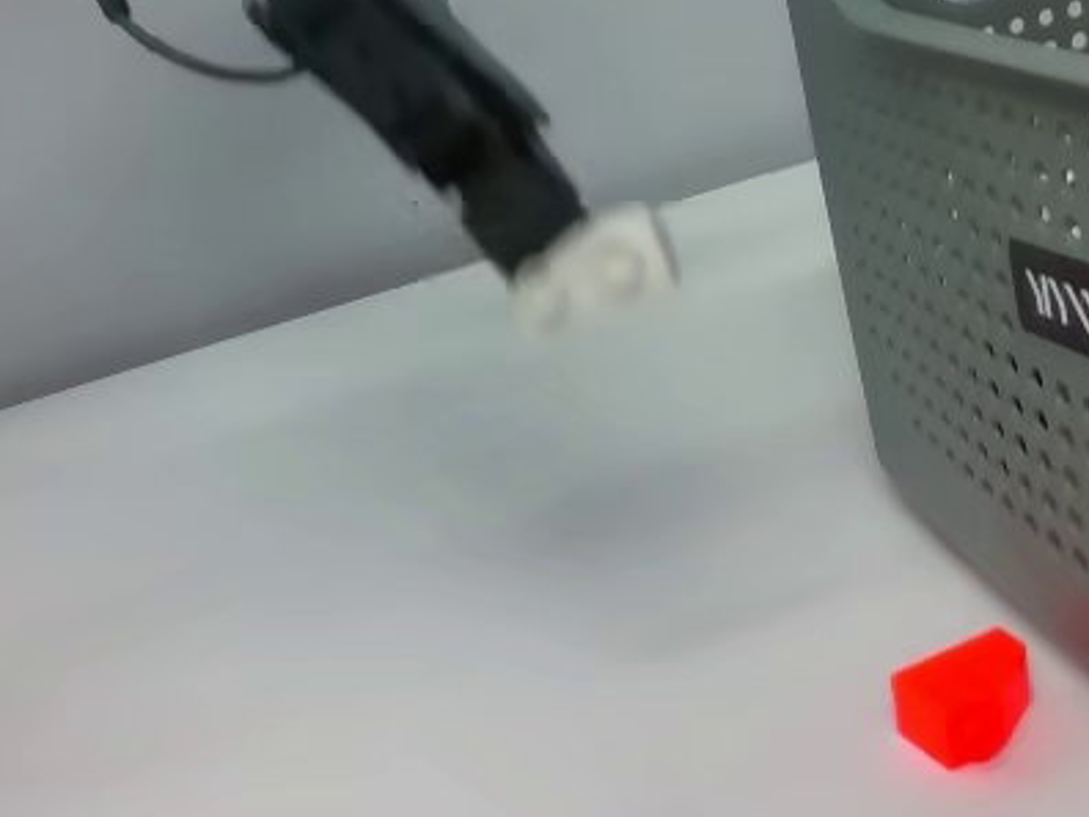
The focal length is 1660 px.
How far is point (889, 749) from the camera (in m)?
0.394
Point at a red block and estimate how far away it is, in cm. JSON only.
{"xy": [958, 700], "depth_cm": 38.3}
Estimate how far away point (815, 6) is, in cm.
43.9
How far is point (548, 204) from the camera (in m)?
0.433
